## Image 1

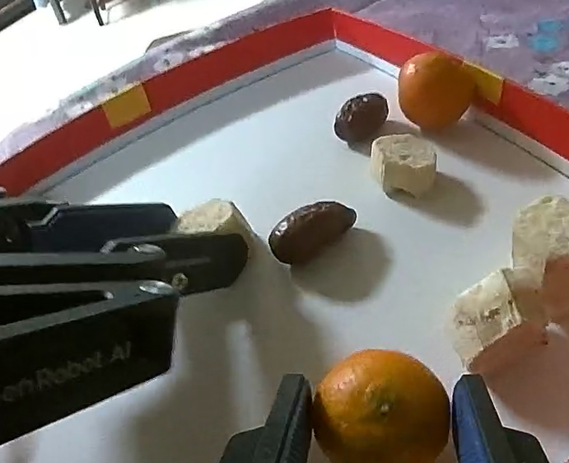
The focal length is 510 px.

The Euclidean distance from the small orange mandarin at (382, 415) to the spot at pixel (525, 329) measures 0.046 m.
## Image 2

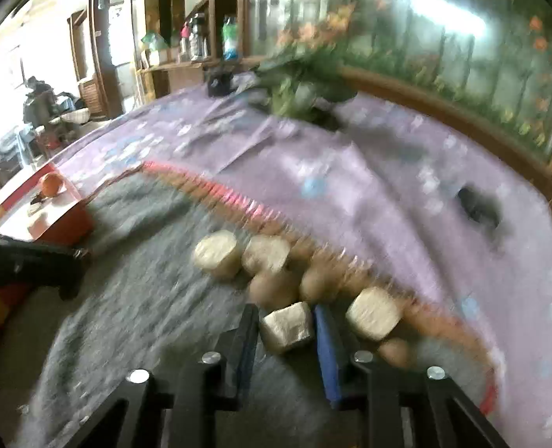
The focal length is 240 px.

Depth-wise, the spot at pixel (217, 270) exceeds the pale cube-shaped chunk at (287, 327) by 0.033 m.
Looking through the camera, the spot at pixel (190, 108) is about 0.403 m away.
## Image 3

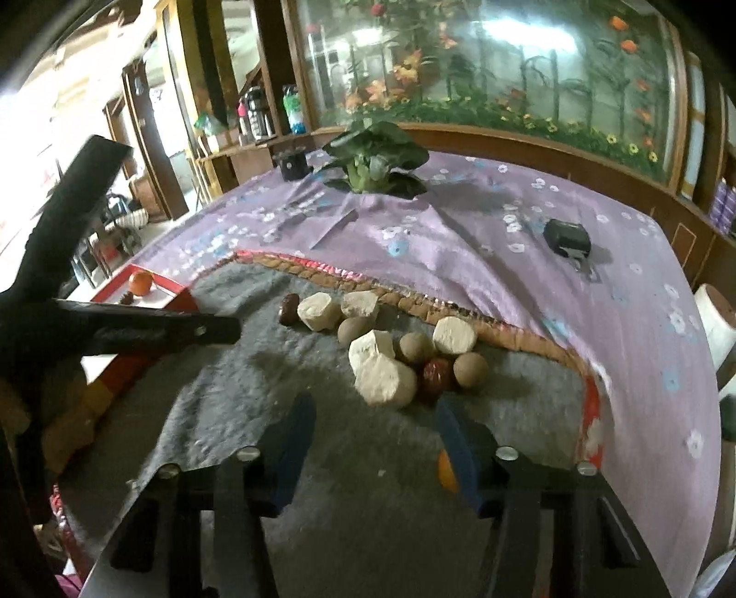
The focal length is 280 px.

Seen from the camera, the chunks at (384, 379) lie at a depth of 0.144 m.
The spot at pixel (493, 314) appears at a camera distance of 0.198 m.
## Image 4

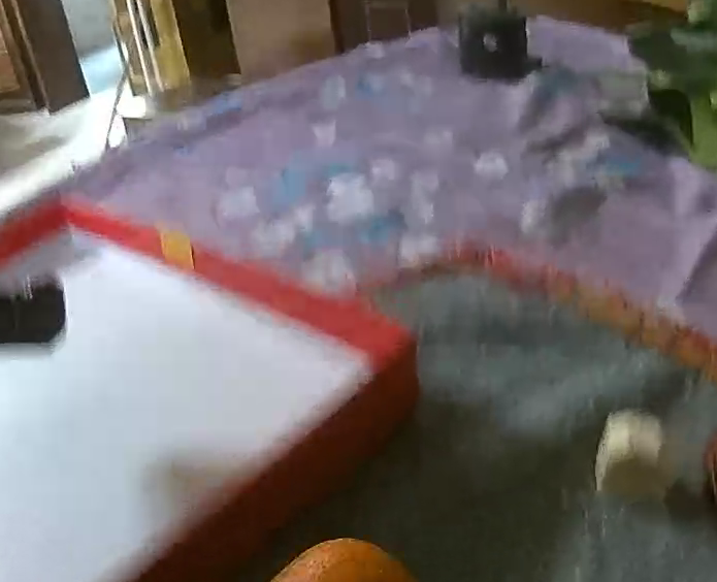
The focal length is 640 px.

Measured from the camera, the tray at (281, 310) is 0.243 m away.
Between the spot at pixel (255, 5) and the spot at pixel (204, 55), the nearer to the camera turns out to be the spot at pixel (255, 5).
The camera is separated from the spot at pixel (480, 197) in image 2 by 0.187 m.
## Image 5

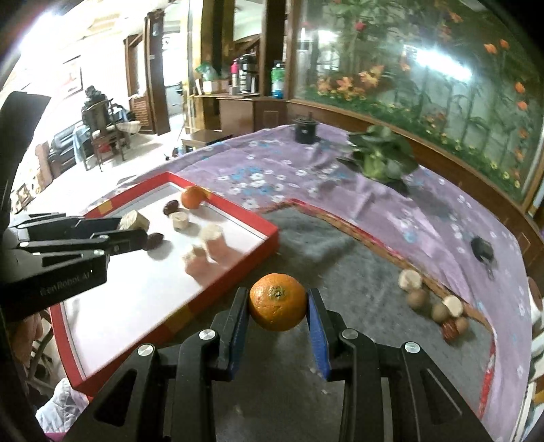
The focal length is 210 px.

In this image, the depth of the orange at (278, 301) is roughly 0.104 m.
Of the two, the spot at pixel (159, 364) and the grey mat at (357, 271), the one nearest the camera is the spot at pixel (159, 364).
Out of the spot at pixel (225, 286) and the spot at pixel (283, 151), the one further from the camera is the spot at pixel (283, 151).
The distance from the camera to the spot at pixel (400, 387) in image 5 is 0.051 m.
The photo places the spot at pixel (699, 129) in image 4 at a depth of 0.349 m.
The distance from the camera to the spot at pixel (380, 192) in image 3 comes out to 0.371 m.
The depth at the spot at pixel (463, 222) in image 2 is 0.192 m.
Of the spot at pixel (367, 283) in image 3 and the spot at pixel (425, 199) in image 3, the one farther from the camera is the spot at pixel (425, 199) in image 3.
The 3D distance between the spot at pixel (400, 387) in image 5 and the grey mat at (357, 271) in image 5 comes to 0.181 m.
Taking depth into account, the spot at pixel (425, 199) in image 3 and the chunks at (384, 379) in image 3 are 0.298 m apart.
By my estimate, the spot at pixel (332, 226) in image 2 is 0.173 m from the camera.
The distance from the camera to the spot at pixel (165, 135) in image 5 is 2.868 m.
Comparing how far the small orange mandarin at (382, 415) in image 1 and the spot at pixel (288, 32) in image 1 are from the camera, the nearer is the small orange mandarin at (382, 415) in image 1.
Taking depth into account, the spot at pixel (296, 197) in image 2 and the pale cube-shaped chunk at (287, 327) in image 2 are 0.122 m apart.
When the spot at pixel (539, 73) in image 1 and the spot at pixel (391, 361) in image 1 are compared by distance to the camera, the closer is the spot at pixel (391, 361) in image 1.
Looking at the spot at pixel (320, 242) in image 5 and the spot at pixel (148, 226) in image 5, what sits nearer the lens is the spot at pixel (148, 226) in image 5.
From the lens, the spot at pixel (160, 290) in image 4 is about 0.284 m away.
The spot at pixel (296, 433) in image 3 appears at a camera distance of 0.084 m.
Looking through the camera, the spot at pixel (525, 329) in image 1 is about 0.117 m away.
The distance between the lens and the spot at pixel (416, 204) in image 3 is 0.325 m.
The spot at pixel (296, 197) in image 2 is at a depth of 0.200 m.
